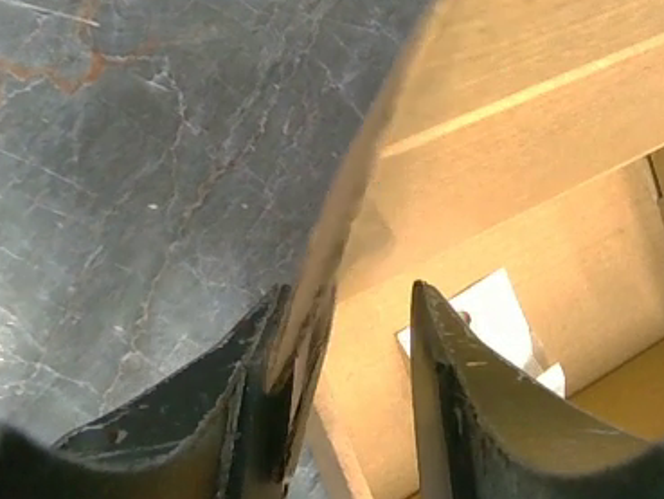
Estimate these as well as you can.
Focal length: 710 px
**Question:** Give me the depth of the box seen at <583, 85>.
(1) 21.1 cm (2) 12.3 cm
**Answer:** 2

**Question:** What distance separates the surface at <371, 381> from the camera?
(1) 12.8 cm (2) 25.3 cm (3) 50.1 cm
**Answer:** 2

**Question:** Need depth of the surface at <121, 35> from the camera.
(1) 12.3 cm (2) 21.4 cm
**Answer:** 2

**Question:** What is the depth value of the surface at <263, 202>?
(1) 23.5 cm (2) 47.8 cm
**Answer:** 1

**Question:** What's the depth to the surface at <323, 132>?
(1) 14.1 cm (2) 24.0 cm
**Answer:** 2

